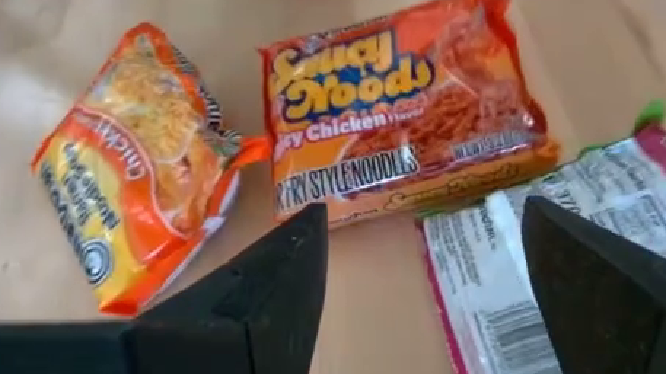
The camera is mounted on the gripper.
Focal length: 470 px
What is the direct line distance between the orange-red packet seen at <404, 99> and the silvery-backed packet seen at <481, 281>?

They're about 8.7 cm apart.

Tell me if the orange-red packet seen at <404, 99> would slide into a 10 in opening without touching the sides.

Yes.

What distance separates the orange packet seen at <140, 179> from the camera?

23.5 cm, roughly.

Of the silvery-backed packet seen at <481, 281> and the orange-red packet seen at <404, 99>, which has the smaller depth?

The closer one is the silvery-backed packet.

